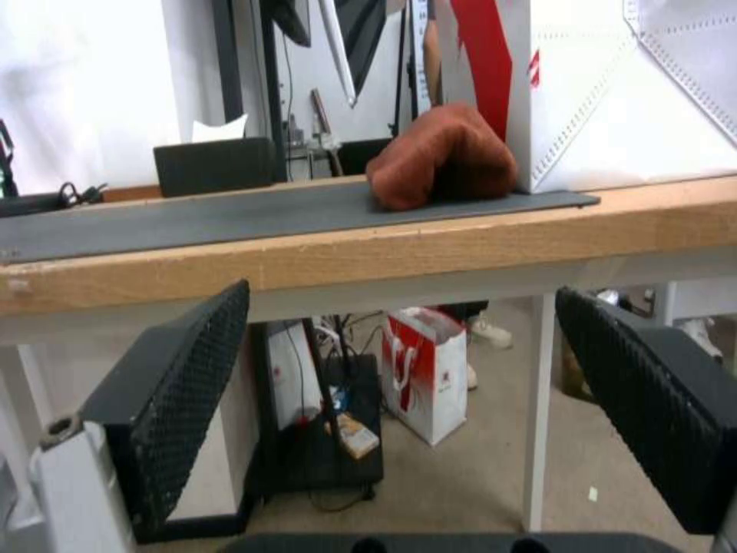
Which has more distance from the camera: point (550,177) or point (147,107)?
point (147,107)
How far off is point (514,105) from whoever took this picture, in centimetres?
33.6 cm
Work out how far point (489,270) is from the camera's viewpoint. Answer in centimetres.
25.3 cm
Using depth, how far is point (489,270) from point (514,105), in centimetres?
14.9 cm
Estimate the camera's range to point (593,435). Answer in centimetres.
131.1 cm
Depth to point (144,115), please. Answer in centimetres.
85.5 cm
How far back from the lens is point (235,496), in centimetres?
103.5 cm
